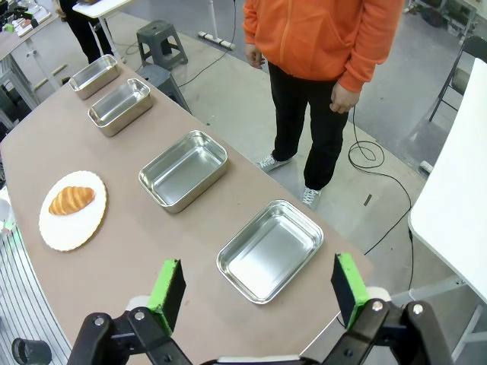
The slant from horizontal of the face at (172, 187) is 2 deg.
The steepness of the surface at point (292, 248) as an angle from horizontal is 1 deg.
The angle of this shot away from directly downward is 30 deg.
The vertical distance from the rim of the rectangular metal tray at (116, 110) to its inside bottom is 4.7 centimeters.
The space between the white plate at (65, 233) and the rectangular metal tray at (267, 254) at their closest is 30.1 centimeters.
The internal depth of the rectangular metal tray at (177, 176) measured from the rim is 5.0 centimeters.
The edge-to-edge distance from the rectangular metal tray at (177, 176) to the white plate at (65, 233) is 10.7 centimeters.
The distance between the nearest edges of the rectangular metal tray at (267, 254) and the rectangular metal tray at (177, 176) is 12.5 centimeters.
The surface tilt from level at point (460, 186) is 1 deg.
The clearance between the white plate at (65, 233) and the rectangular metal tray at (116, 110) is 11.6 centimeters.
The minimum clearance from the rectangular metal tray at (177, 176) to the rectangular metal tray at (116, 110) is 19.1 centimeters.
